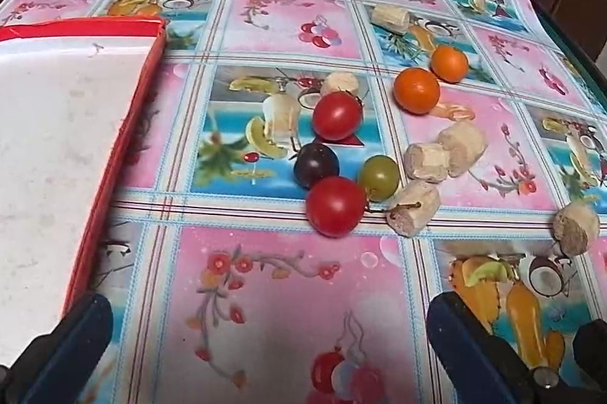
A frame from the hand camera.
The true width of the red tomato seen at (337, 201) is 0.030 m.
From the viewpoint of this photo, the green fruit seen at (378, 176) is 0.204 m away.
